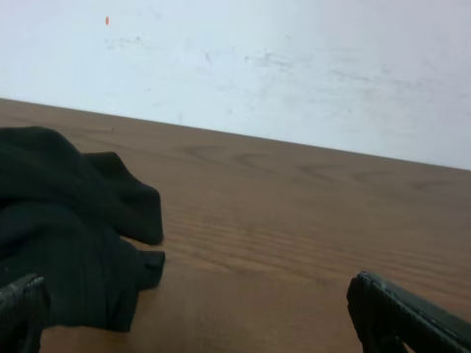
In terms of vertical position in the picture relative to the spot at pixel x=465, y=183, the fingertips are further down.
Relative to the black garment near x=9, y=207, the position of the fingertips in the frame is lower.
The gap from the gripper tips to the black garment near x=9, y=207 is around 0.26 m.
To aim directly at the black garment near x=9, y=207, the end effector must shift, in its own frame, down.
